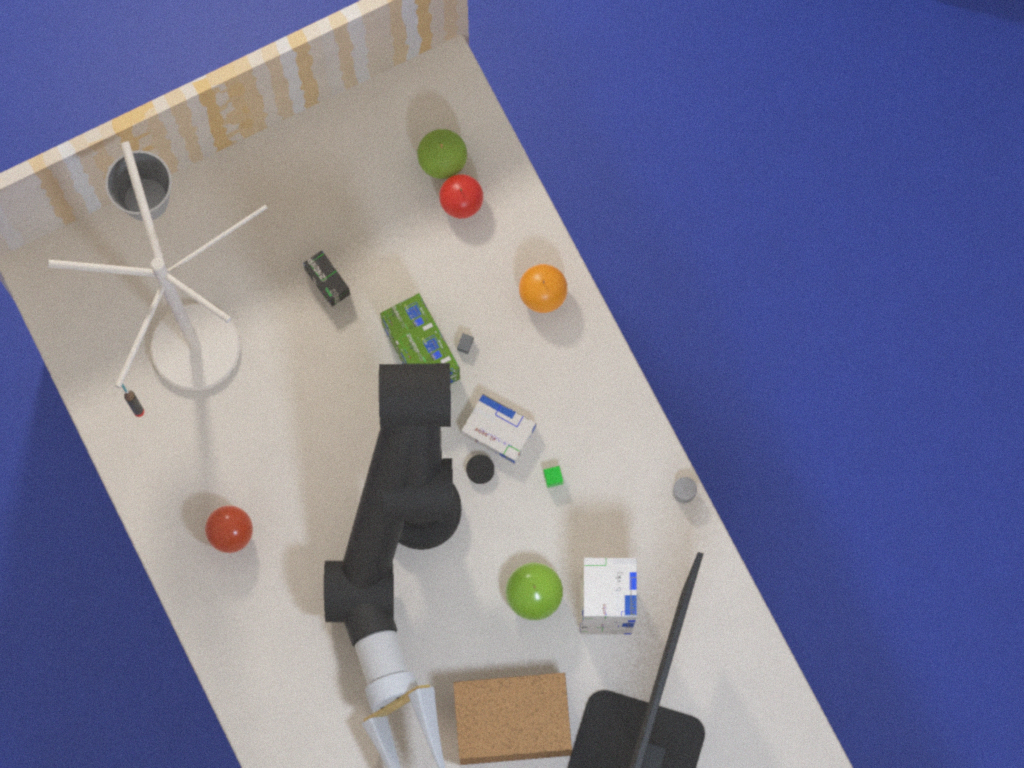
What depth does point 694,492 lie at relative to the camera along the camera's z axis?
4.026 m

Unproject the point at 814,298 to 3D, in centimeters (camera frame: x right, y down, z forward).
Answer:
(49.9, -14.1, 474.2)

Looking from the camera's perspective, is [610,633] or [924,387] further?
[924,387]

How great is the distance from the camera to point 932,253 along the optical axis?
15.613ft

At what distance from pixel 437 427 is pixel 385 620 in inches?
11.66

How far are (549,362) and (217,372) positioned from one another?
1.546 ft

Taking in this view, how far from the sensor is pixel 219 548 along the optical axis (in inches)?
157.13

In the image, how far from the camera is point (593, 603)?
3831 mm

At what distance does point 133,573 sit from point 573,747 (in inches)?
38.82

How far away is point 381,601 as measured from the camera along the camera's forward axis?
392.8cm

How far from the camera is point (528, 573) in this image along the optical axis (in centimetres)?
396.1

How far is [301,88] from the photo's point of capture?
4083 mm

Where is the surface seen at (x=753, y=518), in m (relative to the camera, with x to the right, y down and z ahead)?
(0.391, 0.218, 4.663)

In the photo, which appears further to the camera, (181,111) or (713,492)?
(713,492)

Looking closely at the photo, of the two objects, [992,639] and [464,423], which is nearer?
[464,423]

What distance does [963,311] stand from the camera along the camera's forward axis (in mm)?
4738

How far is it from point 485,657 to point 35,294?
829 millimetres

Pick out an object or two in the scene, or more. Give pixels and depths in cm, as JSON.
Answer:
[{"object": "box", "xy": [608, 596], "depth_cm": 383.3}]
